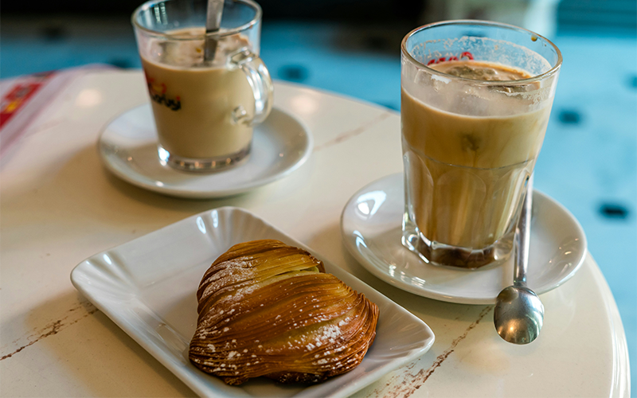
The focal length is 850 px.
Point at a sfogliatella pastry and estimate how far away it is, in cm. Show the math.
Position in the image: (279, 318)
Edge pixels: (197, 308), (374, 329)
Span in pixels = sqrt((374 - 197)**2 + (329 - 308)**2) = 178 px
Physical span ~ 8.5 cm
Depth = focal length * physical span / span in pixels = 850 * 8.5 / 178 = 40.6 cm
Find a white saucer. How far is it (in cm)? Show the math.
Position in the image: (451, 283)
Edge pixels: (343, 236), (582, 262)
Span in pixels = sqrt((582 - 343)**2 + (262 - 236)**2) = 240 px
Physical span ~ 13.9 cm
Depth = focal length * physical span / span in pixels = 850 * 13.9 / 240 = 49.2 cm
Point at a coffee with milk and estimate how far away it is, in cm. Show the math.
Position in the image: (199, 96)
Edge pixels: (175, 31), (221, 157)
Span in pixels = sqrt((221 - 175)**2 + (157 - 31)**2) = 134 px
Physical span ~ 9.1 cm
Depth = focal length * physical span / span in pixels = 850 * 9.1 / 134 = 57.7 cm
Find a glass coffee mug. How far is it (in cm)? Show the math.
Position in the image: (470, 135)
Edge pixels: (451, 264), (489, 23)
Span in pixels = sqrt((489 - 451)**2 + (264 - 23)**2) = 244 px
Physical span ~ 13.8 cm
Depth = focal length * physical span / span in pixels = 850 * 13.8 / 244 = 48.1 cm
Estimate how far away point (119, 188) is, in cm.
57.3
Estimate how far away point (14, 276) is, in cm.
48.0
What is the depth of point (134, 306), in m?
0.443
